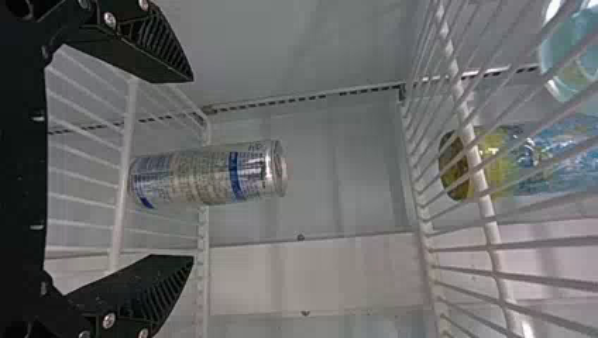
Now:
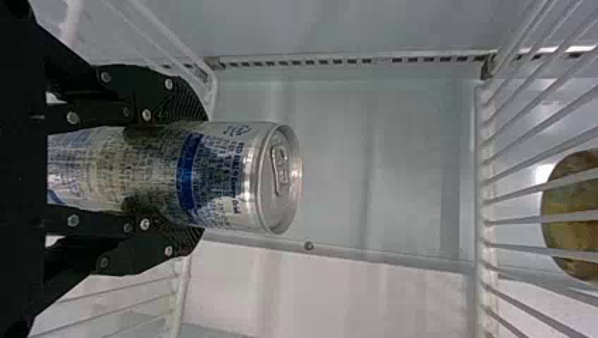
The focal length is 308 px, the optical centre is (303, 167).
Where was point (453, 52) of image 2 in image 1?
[379, 84]
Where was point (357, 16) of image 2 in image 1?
[313, 69]
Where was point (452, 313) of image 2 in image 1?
[409, 260]
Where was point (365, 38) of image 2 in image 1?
[320, 82]
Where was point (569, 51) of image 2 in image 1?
[446, 78]
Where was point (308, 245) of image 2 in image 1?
[299, 237]
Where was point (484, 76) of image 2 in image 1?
[401, 98]
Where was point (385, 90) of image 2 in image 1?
[338, 115]
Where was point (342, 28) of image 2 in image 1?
[303, 78]
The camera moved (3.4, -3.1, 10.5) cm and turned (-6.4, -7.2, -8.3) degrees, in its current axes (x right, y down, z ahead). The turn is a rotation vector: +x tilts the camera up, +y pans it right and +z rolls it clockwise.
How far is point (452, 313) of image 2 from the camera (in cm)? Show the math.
Match in image 1: (409, 260)
Lens distortion: small
Without the rotation = (409, 260) rotated by (6.4, 7.2, 8.3) degrees = (438, 244)
Shift in y = 244 − 313 = -69 px
Pixels from centre = 244 − 167 = 77 px
Depth = (focal length × move down − pixels from centre × move ahead) ÷ shift = (308 × (-3.1) − 77 × 10.5) ÷ (-69) = (-954.8 − 808.5) ÷ (-69) = -1763.3 ÷ (-69) = 25.6 cm
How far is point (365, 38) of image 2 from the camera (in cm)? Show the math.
Match in image 1: (320, 82)
Lens distortion: small
Without the rotation = (320, 82) rotated by (6.4, 7.2, 8.3) degrees = (376, 48)
Shift in x = 376 − 365 = 11 px
Pixels from centre = 376 − 303 = 73 px
Depth = (focal length × move right − pixels from centre × move ahead) ÷ shift = (308 × 3.4 − 73 × 10.5) ÷ 11 = (1047.2 − 766.5) ÷ 11 = 280.7 ÷ 11 = 25.5 cm
